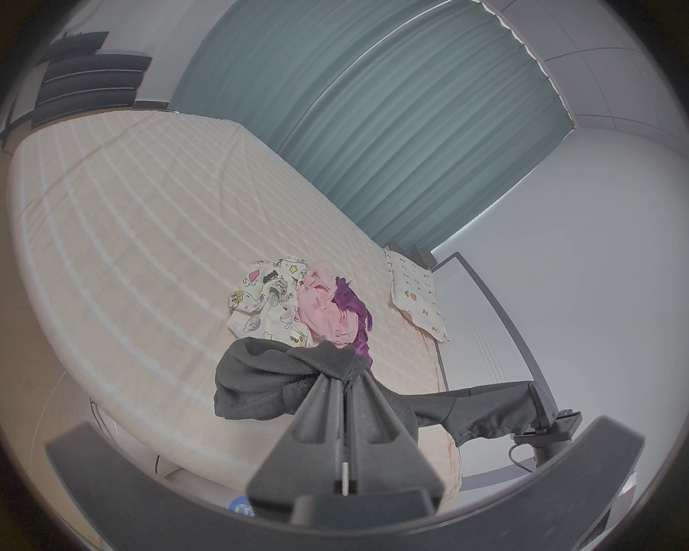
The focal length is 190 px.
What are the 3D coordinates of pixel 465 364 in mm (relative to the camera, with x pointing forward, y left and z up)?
(781, -616, -450)

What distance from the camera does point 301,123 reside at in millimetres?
1288

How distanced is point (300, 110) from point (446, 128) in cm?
121.0

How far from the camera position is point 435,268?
148.7cm

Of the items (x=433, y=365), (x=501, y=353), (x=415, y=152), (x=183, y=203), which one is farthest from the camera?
(x=415, y=152)

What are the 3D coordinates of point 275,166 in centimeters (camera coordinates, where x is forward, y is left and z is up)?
(99.6, 41.3, 66.1)

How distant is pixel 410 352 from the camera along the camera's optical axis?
0.778m

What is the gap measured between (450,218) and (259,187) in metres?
1.624

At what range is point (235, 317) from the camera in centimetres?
33.0

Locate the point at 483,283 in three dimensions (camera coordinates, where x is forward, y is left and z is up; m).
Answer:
(1.011, -0.885, -0.054)

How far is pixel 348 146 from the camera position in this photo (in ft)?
4.485

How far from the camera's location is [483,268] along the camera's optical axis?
1.089 metres

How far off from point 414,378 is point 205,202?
3.209 ft

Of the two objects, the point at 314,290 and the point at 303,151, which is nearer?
the point at 314,290

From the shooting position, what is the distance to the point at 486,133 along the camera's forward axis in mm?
1086

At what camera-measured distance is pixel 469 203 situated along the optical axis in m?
1.456

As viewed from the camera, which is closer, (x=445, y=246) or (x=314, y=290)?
(x=314, y=290)

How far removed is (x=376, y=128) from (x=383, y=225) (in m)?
0.862

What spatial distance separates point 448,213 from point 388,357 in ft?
4.928

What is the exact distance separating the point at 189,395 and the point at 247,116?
80.62 inches

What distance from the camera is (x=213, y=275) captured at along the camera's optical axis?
368 mm

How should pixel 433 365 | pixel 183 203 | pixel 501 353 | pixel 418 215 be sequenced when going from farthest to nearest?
pixel 418 215 > pixel 433 365 > pixel 501 353 > pixel 183 203

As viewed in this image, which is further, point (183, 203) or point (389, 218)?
point (389, 218)
